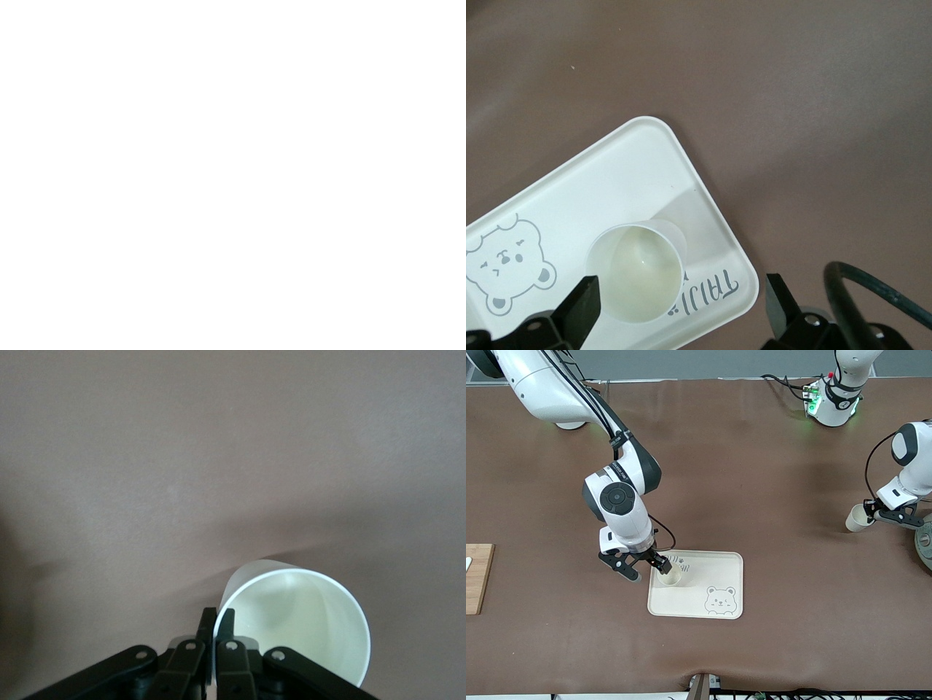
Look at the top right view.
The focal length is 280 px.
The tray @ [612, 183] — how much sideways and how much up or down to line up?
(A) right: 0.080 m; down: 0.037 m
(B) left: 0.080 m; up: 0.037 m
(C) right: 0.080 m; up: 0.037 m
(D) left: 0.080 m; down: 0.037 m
(B)
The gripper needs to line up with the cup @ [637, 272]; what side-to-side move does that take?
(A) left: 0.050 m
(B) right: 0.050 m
(A)
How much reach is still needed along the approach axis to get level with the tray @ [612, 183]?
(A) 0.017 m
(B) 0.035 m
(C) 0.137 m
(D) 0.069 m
(C)
